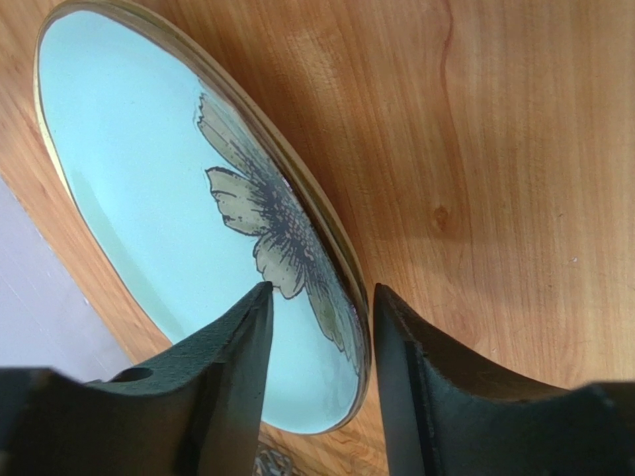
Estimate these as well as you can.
Of the spot at pixel 575,93 and the spot at pixel 315,80, which is a longer way from the camera? Use a full sentence.
Between the spot at pixel 315,80 and the spot at pixel 575,93, the one that lies farther from the camera is the spot at pixel 315,80.
Of the spot at pixel 69,408 and the spot at pixel 493,366, which is a longer way from the camera? Use a full sentence.
Between the spot at pixel 493,366 and the spot at pixel 69,408, the one that lies farther from the camera is the spot at pixel 493,366.
Of the spot at pixel 413,242 and the spot at pixel 591,141, which is a longer way from the camera? Use a full sentence.
Between the spot at pixel 591,141 and the spot at pixel 413,242, the one that lies farther from the camera is the spot at pixel 413,242.
Checking: how far is the spot at pixel 175,221 from my camera right now? Use a full sentence.
In this image, the depth of the spot at pixel 175,221 is roughly 0.204 m.
Give the 3D distance separating the spot at pixel 575,93 and the spot at pixel 315,80. Use a full sentence.
The segment joining the spot at pixel 575,93 and the spot at pixel 315,80 has a length of 0.077 m.
